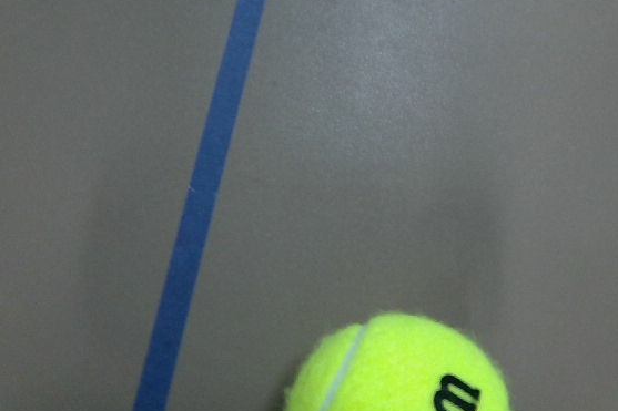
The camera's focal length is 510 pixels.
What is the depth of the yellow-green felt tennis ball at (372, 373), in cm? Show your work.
Real span ≈ 5.8 cm
Opposite edges: (299, 373), (499, 373)
Apparent span = 499 - 299 = 200 px
Distance from the camera = focal length * real span / apparent span = 510 * 5.8 / 200 = 14.8 cm
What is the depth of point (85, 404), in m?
0.16
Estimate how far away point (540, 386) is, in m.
0.19
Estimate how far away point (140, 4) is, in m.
0.19
